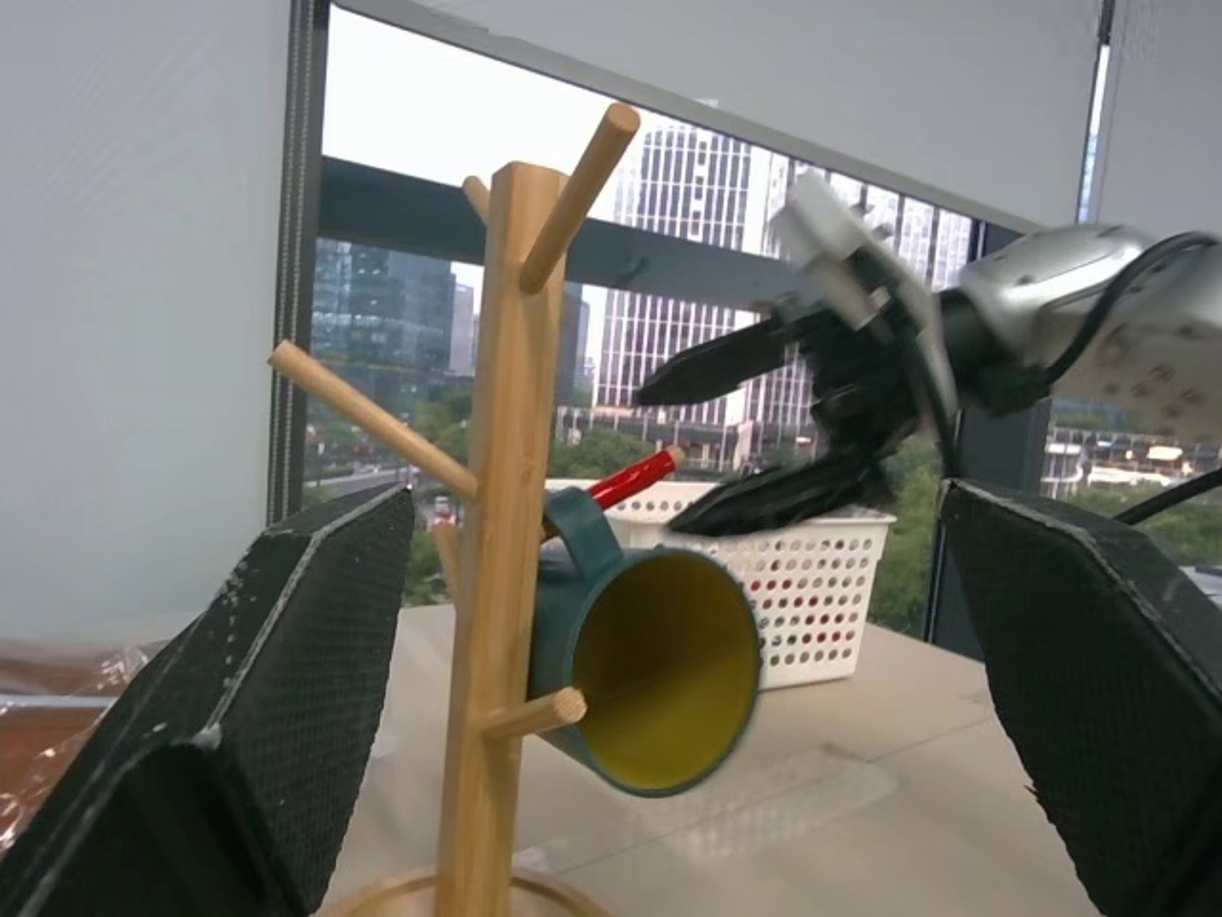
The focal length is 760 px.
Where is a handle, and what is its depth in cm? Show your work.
Pixel: (569, 511)
Endpoints: (559, 492), (607, 568)
Apparent span = √((607 - 559)² + (568 - 492)²) = 90 px
Physical span ≈ 2.8 cm
Distance from the camera = focal length × physical span / apparent span = 760 × 2.8 / 90 = 23.6 cm
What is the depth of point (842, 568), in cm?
58.5
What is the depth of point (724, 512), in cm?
29.3
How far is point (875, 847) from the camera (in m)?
0.371
